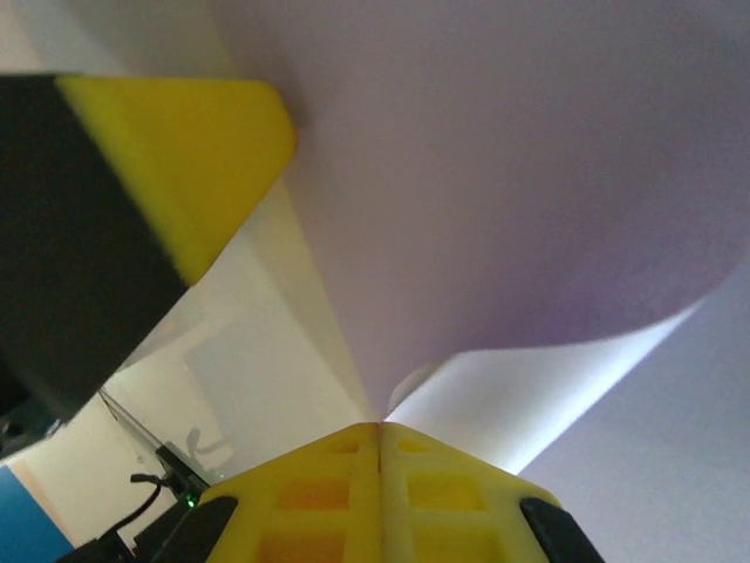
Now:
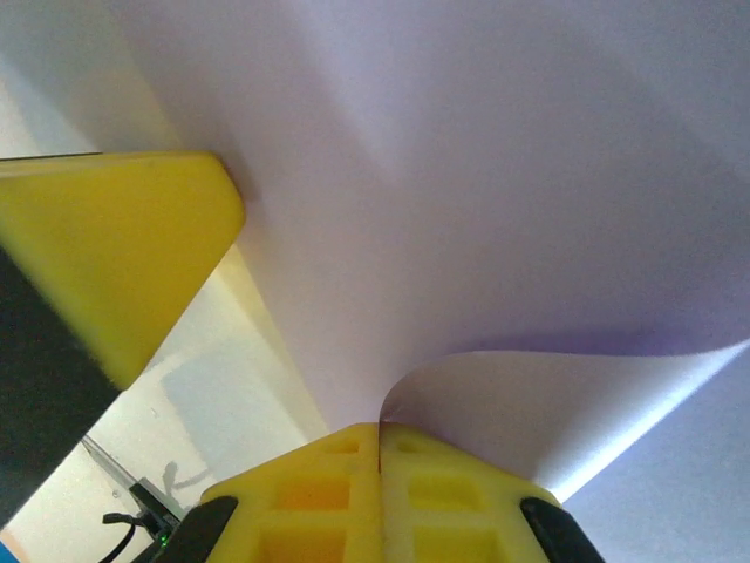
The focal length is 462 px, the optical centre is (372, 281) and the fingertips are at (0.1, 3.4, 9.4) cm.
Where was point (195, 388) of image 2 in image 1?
[219, 357]
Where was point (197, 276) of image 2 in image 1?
[257, 189]
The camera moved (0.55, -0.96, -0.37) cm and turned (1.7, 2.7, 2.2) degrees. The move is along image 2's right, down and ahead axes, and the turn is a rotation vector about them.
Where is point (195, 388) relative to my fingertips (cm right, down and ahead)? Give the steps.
Match in image 1: (219, 357)
Lens distortion: small
Corrected for the turn = (219, 357) rotated by (-1.7, -2.7, -2.2) degrees = (197, 379)
Disparity in y = 379 − 388 = -9 px, too small to triangulate
Depth by eye ≈ 18.6 cm
Right of the camera = (x − centre x) × depth / focal length = (195 − 372) × 18.6 / 462 = -7.1 cm
Down from the camera = (y − centre y) × depth / focal length = (388 − 281) × 18.6 / 462 = 4.3 cm
Offset = (right, down, depth) − fingertips = (-7.1, 4.3, 18.6) − (0.1, 3.4, 9.4) = (-7.2, 0.9, 9.2) cm
If I closed now, would that point be between the fingertips? no
